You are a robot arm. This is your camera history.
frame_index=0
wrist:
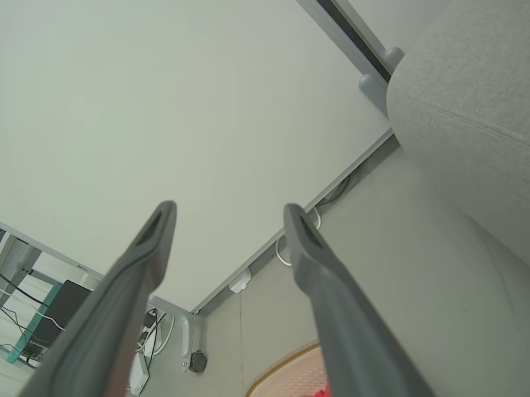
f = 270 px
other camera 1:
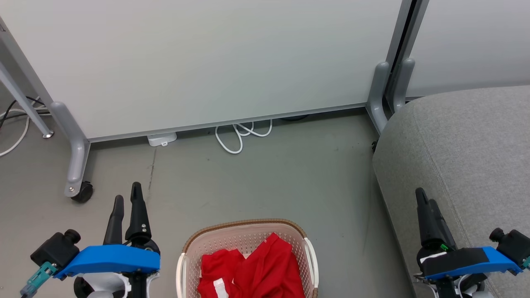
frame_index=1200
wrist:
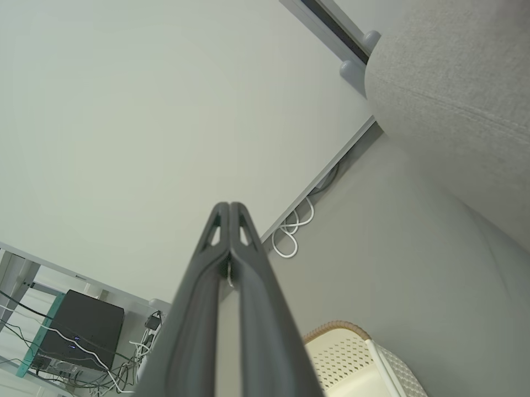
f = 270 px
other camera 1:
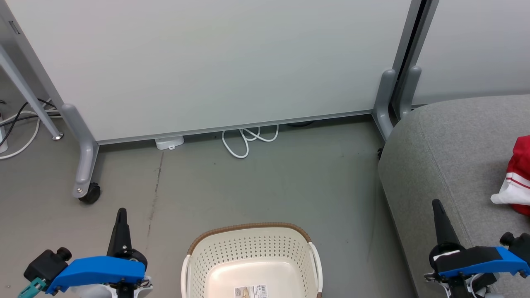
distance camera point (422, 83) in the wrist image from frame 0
34.4cm
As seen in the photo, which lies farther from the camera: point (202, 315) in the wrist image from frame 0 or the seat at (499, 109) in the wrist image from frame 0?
point (202, 315) in the wrist image from frame 0
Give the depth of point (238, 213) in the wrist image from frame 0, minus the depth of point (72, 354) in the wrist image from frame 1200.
-68.7cm
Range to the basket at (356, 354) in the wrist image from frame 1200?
49.7cm
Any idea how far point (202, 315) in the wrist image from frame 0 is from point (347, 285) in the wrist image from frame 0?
114.6cm
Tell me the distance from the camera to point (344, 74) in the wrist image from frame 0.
67.9cm
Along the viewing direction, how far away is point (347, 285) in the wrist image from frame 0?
7.2cm
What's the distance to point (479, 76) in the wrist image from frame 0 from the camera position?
26.9cm
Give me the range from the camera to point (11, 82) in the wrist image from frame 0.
54.7cm
